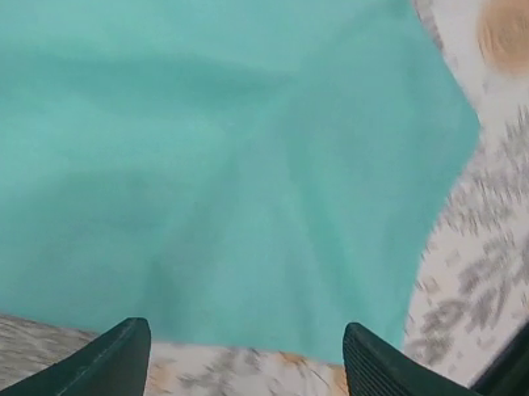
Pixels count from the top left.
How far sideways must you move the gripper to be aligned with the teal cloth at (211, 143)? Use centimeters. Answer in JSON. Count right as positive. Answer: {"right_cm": -1.4}
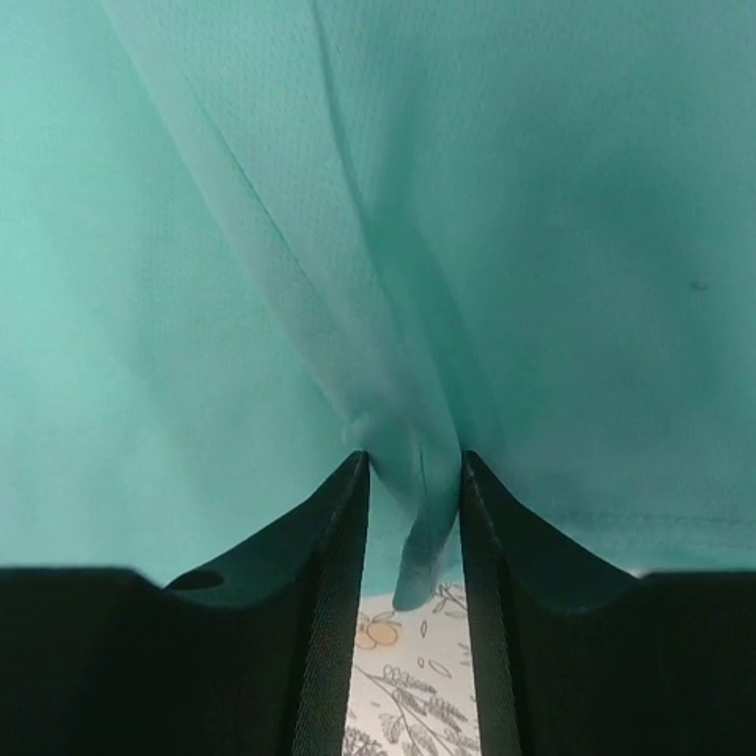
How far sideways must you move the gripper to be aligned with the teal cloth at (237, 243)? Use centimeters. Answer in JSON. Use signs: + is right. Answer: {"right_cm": -3.9}
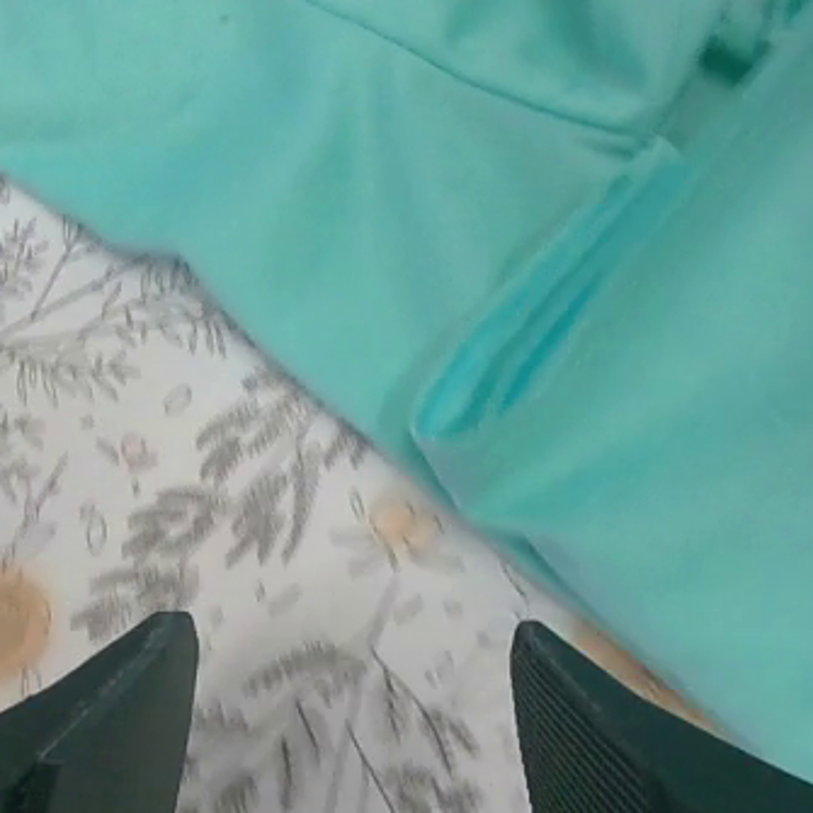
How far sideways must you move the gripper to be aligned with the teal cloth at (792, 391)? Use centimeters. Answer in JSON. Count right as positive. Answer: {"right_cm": 9.7}
